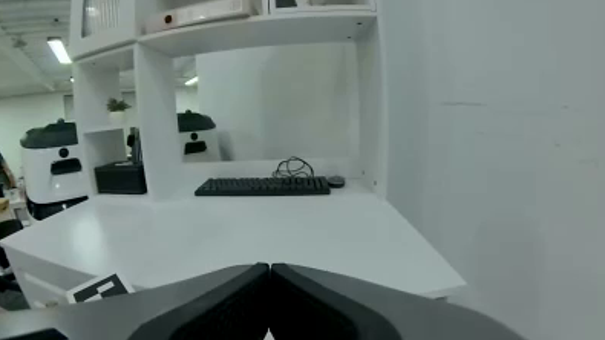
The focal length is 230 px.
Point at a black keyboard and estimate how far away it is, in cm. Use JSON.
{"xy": [250, 186], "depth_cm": 72.2}
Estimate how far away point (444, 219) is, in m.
0.660
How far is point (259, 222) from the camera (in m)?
0.512
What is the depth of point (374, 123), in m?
0.625
